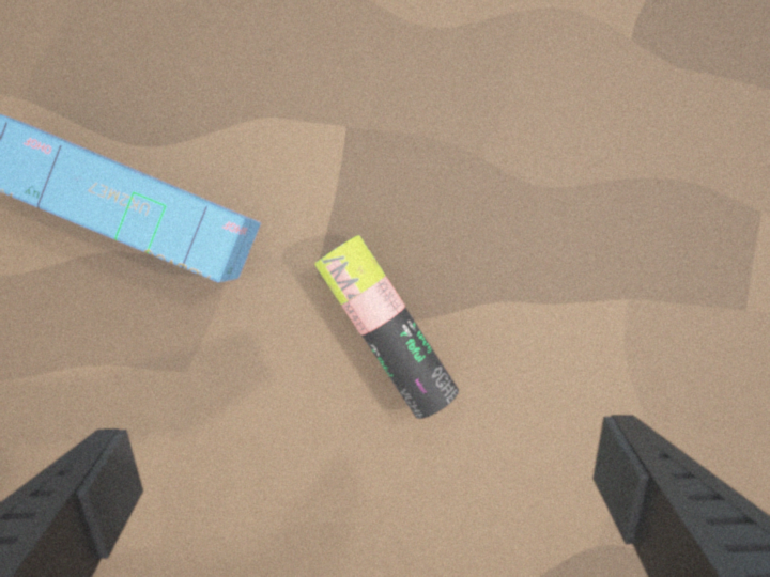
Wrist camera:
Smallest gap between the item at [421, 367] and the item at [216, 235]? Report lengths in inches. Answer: 0.9
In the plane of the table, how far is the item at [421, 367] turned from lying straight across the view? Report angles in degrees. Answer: 57
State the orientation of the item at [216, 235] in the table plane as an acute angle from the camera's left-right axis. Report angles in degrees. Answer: 23
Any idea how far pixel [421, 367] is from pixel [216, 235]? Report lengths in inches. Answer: 3.1
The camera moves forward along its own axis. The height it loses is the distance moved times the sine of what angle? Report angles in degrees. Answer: 86
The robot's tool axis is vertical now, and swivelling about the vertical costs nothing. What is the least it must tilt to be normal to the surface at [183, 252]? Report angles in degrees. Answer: 0
